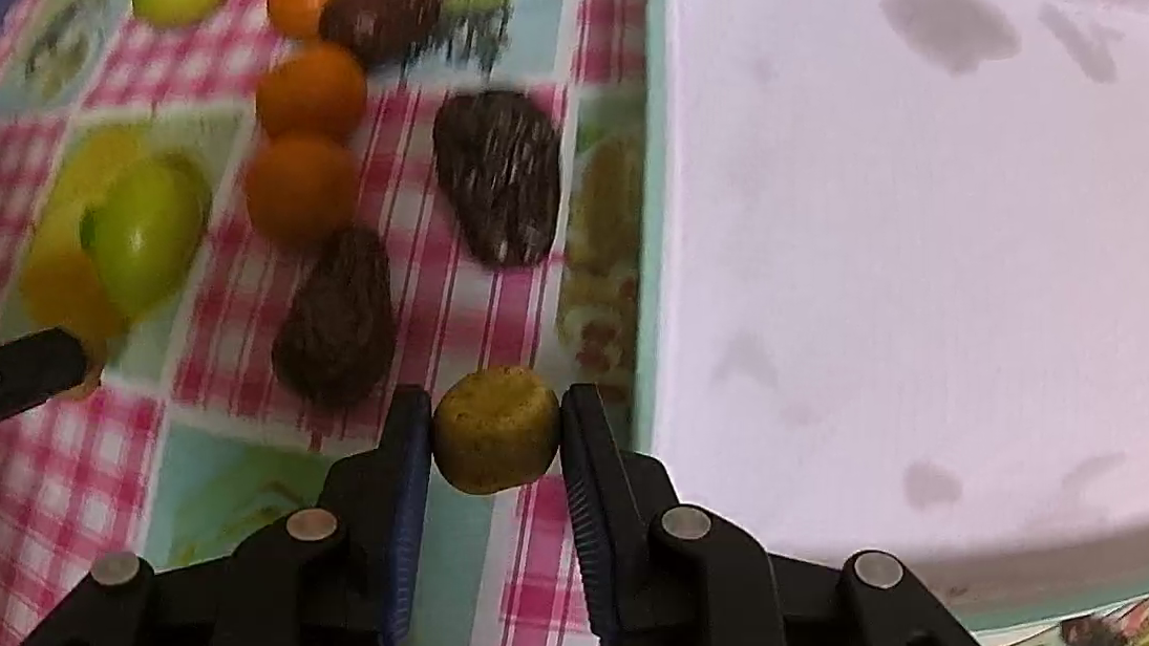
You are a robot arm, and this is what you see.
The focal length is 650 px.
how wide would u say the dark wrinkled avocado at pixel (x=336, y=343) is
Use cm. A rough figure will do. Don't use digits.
Three centimetres
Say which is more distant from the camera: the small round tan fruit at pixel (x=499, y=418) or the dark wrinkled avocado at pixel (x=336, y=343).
The dark wrinkled avocado
